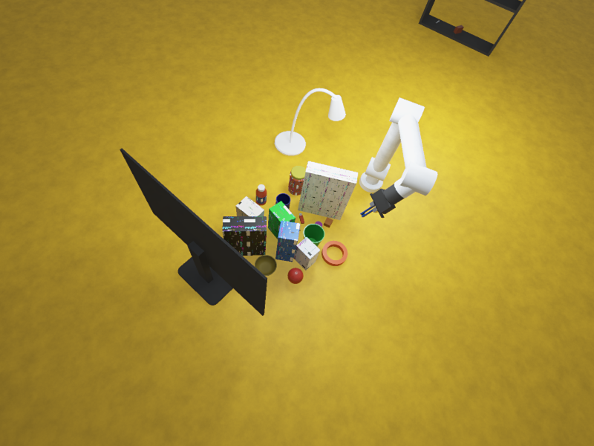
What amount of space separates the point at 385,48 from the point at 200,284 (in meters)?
1.987

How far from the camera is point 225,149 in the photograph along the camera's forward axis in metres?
1.668

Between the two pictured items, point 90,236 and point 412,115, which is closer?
point 412,115

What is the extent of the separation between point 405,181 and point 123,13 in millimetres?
2188

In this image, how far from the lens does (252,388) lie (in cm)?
115.4

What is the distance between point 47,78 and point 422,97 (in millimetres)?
2144

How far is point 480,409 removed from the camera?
119.9 centimetres

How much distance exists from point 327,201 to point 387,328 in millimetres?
575

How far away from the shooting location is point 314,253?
1.298 m

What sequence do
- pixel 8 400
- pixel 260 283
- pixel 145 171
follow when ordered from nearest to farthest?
pixel 260 283 → pixel 145 171 → pixel 8 400

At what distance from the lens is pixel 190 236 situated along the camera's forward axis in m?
1.095

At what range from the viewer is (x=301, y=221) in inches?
58.96

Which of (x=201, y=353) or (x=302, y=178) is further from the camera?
(x=302, y=178)

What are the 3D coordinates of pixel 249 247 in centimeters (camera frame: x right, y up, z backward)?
(-19.4, -10.1, -133.1)

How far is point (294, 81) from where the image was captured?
198.5 centimetres

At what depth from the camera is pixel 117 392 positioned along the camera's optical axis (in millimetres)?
1104

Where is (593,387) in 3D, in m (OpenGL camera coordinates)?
(1.157, -0.641, -1.282)
